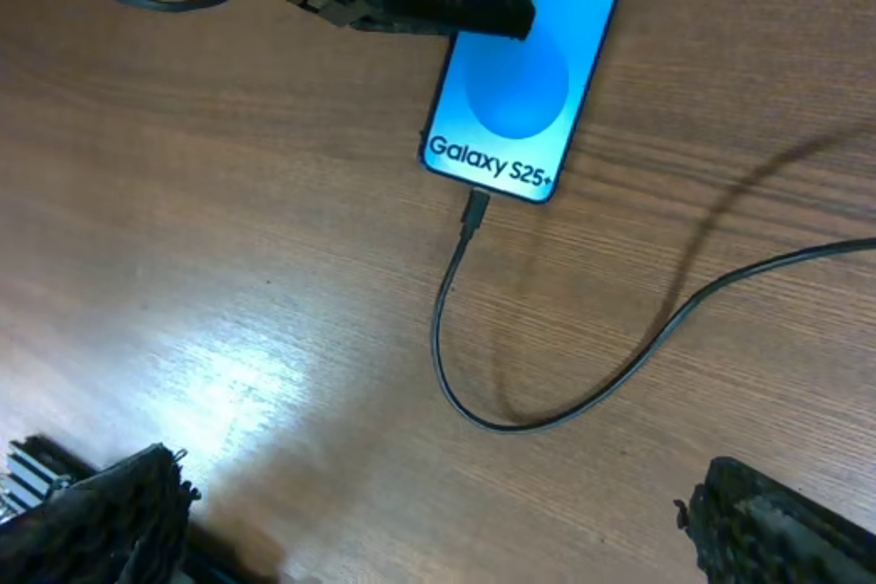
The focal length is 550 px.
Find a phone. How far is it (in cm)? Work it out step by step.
Location: (514, 83)
Edges: (450, 51), (584, 94)
Size in pixels = √((584 − 450)² + (94 − 51)²) = 141 px
True size ≈ 7.4 cm
Distance = focal length × true size ÷ size in pixels = 550 × 7.4 ÷ 141 = 28.9 cm
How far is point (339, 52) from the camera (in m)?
0.36
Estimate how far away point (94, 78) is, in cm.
47.0
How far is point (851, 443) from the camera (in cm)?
24.0
